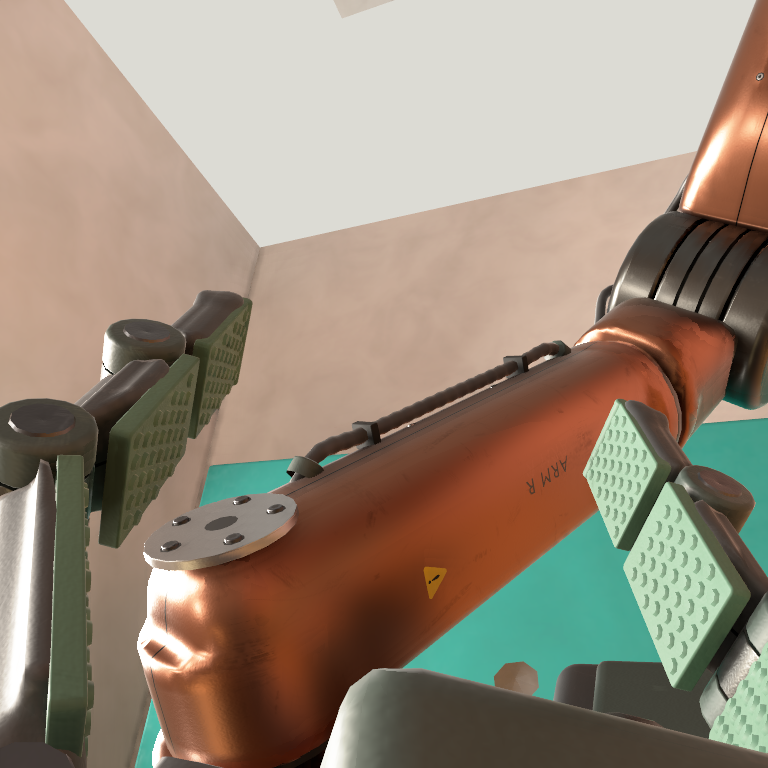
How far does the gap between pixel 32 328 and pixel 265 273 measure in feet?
6.44

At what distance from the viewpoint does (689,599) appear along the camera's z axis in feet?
0.42

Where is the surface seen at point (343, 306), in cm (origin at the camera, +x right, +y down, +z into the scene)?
(-25.7, -49.2, 442.5)

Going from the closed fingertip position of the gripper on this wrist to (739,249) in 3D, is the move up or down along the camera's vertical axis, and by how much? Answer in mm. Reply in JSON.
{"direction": "up", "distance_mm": 82}

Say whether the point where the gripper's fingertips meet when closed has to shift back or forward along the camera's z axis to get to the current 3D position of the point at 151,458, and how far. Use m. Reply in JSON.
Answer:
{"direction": "back", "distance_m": 0.047}

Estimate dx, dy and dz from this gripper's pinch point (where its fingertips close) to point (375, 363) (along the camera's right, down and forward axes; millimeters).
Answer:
(-59, -128, 3910)

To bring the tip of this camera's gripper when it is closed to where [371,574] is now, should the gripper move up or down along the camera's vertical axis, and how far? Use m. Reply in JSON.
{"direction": "down", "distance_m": 0.050}

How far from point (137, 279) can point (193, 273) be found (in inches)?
20.24

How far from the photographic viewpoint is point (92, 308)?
350.2 centimetres

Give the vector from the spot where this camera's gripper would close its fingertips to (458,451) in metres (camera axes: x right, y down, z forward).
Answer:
(0.017, 0.017, 0.081)

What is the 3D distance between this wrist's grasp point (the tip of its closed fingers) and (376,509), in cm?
6.0

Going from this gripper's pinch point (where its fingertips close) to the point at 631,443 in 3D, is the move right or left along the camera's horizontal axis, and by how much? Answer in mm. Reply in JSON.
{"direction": "right", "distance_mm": 49}

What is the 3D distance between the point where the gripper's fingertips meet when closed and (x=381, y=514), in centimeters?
6.0

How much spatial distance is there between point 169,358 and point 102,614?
11.897 feet

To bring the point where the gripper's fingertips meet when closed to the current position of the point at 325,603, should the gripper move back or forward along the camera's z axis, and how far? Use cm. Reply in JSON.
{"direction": "forward", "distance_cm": 2.7}

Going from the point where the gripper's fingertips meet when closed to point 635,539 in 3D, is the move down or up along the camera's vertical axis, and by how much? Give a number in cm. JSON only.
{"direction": "down", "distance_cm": 2.8}

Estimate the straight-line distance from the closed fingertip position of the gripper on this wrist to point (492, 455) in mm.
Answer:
93

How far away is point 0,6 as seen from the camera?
10.486 ft

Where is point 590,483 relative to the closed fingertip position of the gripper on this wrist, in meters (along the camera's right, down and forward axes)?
(0.045, 0.019, 0.014)

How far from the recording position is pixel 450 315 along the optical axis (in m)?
4.05
